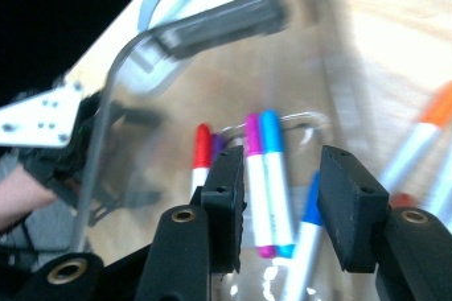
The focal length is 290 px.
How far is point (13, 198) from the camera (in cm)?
30.1
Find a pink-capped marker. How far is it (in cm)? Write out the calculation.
Position in the image: (258, 203)
Opposite edges: (247, 117), (266, 258)
Size in the image = sqrt((266 - 247)^2 + (258 - 117)^2) = 142 px
Actual size ≈ 13.4 cm
Depth = focal length * actual size / size in the image = 290 * 13.4 / 142 = 27.4 cm
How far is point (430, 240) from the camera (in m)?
0.06
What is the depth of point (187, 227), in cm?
6.6
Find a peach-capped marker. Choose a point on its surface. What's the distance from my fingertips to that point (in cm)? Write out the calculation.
Where the fingertips would meet: pixel (276, 174), depth ≈ 11.2 cm
Peach-capped marker: pixel (448, 102), depth ≈ 22.6 cm
Forward = object depth - fingertip depth = 22.6 - 11.2 = 11.4 cm
Right of the fingertips ≈ 14.6 cm
Down from the fingertips ≈ -5.1 cm
Distance = sqrt(forward^2 + right^2 + down^2) = sqrt(11.4^2 + 14.6^2 + (-5.1)^2) = 19.2 cm
